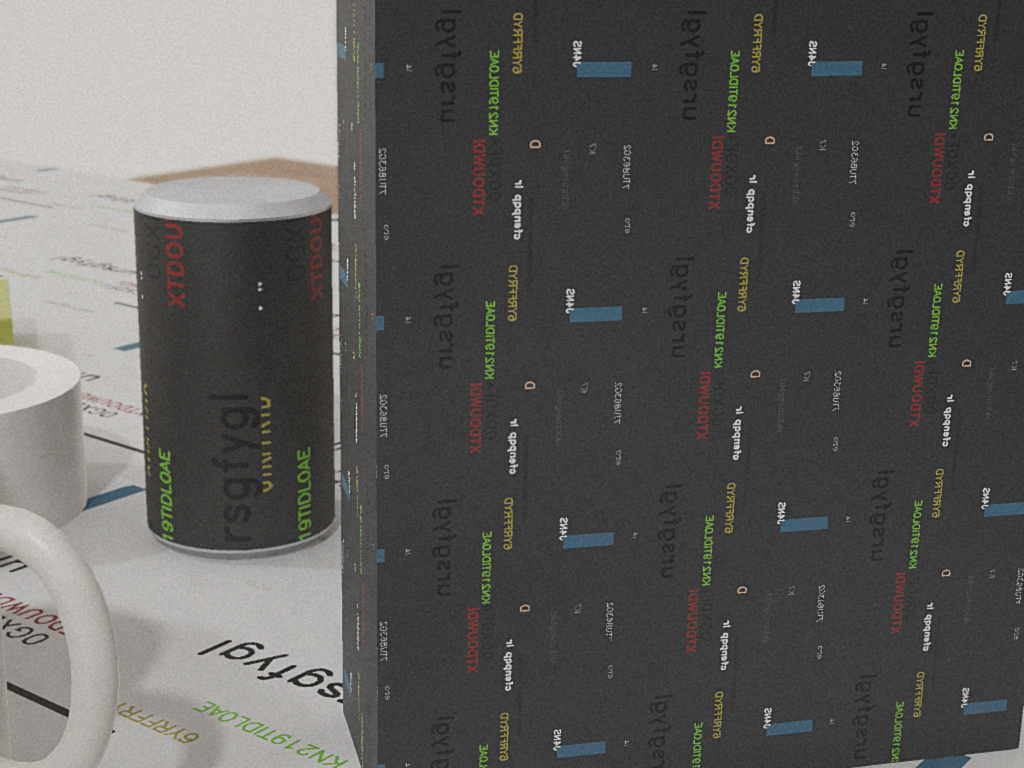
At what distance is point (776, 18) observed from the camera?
0.38 metres

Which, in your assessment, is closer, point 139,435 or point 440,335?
point 440,335

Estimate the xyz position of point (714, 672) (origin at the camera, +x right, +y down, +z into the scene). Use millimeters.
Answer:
(51, 72, 418)

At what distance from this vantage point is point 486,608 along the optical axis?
39.8cm

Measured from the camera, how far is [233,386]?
54.6 cm

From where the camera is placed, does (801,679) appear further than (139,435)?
No

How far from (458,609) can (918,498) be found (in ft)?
0.39

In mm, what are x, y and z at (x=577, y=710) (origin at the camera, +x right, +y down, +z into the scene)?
(16, 81, 412)

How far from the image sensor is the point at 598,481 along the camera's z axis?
0.40 metres

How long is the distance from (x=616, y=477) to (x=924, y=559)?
88 millimetres

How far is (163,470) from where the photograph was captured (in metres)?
0.56

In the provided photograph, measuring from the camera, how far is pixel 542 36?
0.36 m

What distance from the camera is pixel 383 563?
0.39 m

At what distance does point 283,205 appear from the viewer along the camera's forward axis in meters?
0.54

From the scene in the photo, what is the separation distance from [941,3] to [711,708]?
0.18 meters

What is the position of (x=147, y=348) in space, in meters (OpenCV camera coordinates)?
(-0.122, -0.012, 0.556)

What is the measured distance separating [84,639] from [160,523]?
22.1cm

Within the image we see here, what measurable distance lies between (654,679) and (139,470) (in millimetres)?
303

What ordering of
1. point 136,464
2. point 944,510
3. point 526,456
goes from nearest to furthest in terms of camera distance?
point 526,456 → point 944,510 → point 136,464

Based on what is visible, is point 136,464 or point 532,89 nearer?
point 532,89

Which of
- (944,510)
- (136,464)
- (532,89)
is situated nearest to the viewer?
(532,89)

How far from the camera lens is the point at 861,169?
39.0 cm

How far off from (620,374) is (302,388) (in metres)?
0.19
